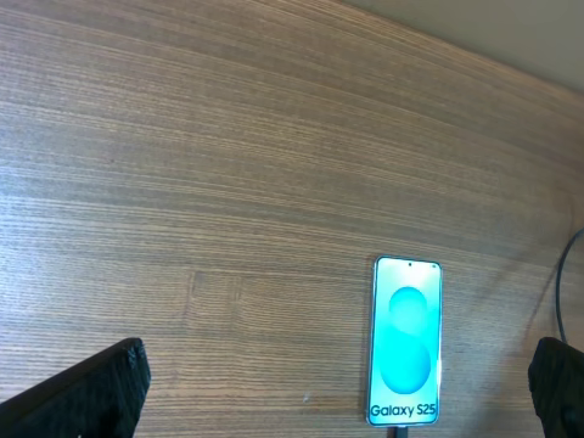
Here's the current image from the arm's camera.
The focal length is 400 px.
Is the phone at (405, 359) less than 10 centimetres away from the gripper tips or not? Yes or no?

No.

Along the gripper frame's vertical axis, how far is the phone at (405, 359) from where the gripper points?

Down: 19.7 centimetres.

